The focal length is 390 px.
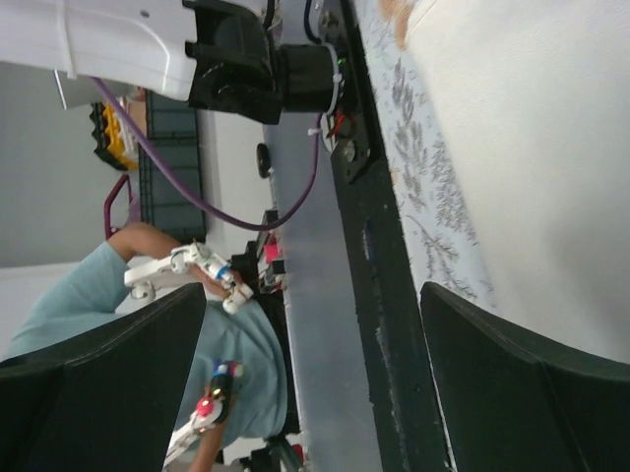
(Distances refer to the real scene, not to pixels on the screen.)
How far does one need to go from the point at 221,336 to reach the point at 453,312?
96.1 centimetres

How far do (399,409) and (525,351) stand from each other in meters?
0.270

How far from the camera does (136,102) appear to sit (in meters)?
2.389

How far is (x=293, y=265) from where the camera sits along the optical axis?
2.295 feet

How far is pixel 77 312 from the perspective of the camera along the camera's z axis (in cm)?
94.3

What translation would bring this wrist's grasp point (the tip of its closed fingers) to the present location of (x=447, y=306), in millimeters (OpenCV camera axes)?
(42, 1, -31)

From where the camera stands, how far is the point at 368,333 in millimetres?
374

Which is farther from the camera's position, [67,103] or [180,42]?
[67,103]

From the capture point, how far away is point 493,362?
0.088 meters

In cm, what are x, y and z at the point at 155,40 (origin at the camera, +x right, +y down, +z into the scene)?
(-11.7, -14.6, 28.0)

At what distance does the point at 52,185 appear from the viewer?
2299 mm

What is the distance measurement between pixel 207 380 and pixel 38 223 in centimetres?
191.0

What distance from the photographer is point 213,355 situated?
0.981 meters

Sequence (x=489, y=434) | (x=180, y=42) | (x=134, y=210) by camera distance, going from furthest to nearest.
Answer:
(x=134, y=210)
(x=180, y=42)
(x=489, y=434)

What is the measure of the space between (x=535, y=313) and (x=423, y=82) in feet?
0.512

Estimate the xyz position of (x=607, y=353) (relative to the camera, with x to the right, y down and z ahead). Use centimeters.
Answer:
(10.9, 4.2, 14.3)

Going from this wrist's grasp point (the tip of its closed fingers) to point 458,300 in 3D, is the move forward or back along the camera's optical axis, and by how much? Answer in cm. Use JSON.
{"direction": "back", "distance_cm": 3.1}

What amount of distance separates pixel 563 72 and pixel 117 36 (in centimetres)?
28.0

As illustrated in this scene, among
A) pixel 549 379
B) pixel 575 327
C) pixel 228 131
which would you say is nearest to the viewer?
pixel 549 379

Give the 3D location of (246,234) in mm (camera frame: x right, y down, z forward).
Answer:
(-418, -35, 2355)

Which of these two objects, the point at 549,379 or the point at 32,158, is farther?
the point at 32,158

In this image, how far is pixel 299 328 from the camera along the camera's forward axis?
69.7cm

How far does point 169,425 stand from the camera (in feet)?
0.372

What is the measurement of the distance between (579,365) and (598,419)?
0.052 feet

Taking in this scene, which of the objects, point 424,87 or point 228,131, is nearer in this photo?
point 424,87

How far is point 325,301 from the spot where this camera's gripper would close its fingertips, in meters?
0.374

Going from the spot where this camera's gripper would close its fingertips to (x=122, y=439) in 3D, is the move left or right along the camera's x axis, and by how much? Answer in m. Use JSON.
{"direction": "left", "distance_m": 0.042}
